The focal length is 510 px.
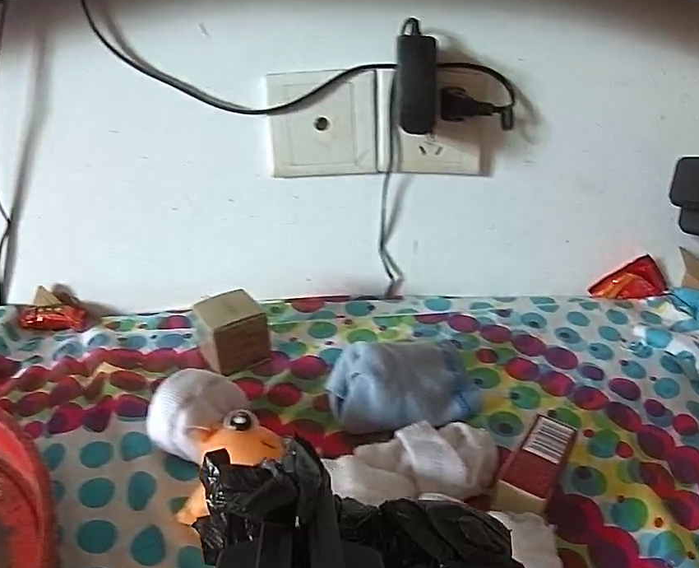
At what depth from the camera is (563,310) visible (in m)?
0.447

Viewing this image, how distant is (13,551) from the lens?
0.212 m

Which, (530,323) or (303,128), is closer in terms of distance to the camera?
(303,128)

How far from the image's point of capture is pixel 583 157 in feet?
1.373

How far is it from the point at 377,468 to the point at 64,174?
36.2cm

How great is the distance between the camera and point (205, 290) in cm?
45.6

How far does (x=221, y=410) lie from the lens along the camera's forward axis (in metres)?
0.285

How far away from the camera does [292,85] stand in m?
0.375

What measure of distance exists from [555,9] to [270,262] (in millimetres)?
340

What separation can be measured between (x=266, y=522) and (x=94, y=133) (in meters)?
0.390

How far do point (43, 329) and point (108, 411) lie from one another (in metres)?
0.174

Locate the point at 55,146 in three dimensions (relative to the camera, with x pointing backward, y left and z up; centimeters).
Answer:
(-38.0, 25.1, 13.1)

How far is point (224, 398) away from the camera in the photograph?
0.294 meters

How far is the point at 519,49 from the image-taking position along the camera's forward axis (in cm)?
37.3

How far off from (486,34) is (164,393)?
1.181ft

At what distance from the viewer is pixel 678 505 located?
24.5 centimetres

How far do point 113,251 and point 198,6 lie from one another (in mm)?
232

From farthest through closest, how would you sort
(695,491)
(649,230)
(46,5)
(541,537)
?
1. (649,230)
2. (46,5)
3. (695,491)
4. (541,537)

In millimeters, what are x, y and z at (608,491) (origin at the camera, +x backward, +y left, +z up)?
(-261, -163, -119)

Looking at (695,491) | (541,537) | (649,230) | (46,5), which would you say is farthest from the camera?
(649,230)

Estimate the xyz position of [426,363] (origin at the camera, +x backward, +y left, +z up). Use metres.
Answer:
(-0.323, -0.050, -0.051)

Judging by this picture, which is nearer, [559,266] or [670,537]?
[670,537]

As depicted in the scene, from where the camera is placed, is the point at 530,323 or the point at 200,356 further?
the point at 530,323
